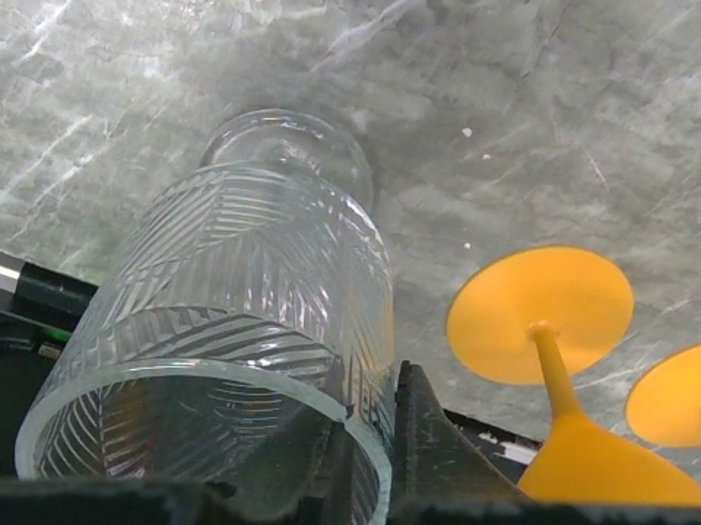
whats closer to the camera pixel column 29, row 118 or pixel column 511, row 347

Pixel column 29, row 118 sits closer.

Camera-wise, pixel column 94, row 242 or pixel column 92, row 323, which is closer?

Should be pixel column 92, row 323.

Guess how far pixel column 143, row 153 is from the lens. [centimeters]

Looks like 20.7cm.

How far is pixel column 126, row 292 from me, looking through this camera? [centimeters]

It's 12.4cm away.

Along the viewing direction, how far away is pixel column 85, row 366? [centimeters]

It's roughly 11.2cm from the lens.

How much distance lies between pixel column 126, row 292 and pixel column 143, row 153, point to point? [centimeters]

9.5cm or so.

